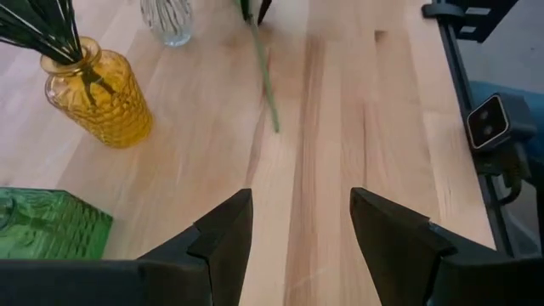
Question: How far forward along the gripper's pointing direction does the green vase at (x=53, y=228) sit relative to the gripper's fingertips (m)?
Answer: 0.062 metres

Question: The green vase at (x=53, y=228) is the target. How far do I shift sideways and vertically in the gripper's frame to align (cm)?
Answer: left by 16.2 centimetres, then down by 5.6 centimetres

